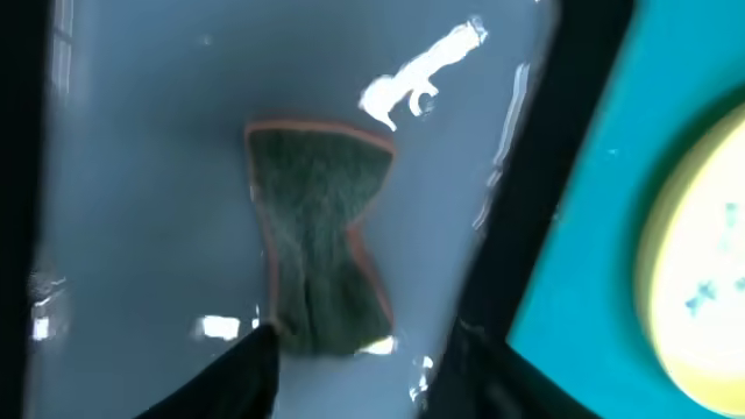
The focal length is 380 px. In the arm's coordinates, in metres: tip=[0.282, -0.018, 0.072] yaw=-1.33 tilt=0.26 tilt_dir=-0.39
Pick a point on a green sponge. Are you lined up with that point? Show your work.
Green sponge: at (314, 251)
Going straight down, the gripper lands at: (349, 263)
Gap right in the picture ~ -0.013 m
Gap up in the picture ~ 0.005 m
Picture right, in the arm's axes = (cos(yaw), sin(yaw)) = (cos(-1.33), sin(-1.33)) = (0.238, -0.971)
Picture up, in the arm's axes = (-sin(yaw), cos(yaw)) = (0.971, 0.238)
Move = gap right * picture right + gap up * picture up = -0.013 * (0.238, -0.971) + 0.005 * (0.971, 0.238) = (0.002, 0.014) m
Target = tip + move = (0.282, -0.018) + (0.002, 0.014) = (0.284, -0.004) m
Distance to move = sqrt(0.002**2 + 0.014**2) = 0.014 m
Lined up (within 0.02 m)? 0.014 < 0.02, so yes
